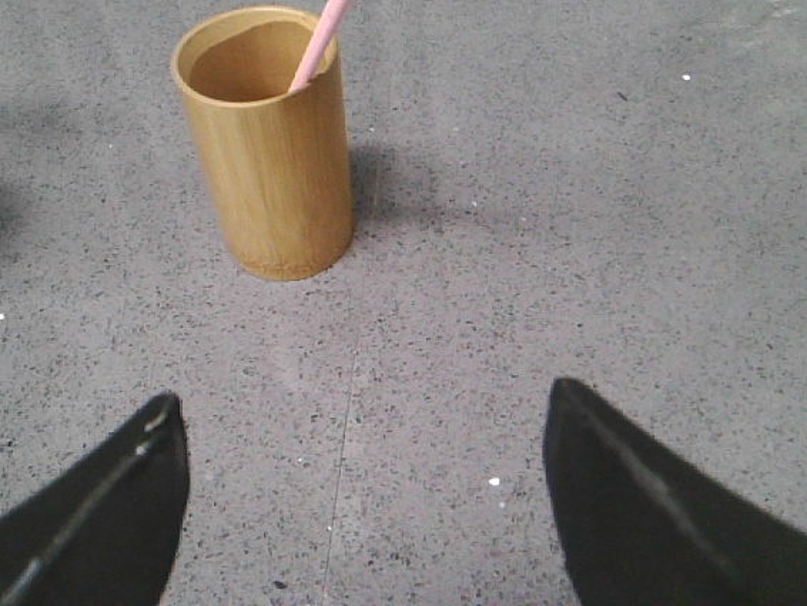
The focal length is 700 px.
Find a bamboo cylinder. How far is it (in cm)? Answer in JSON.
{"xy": [271, 146], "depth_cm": 32.5}
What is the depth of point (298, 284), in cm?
40.6
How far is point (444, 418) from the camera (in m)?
0.347
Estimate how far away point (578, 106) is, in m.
0.501
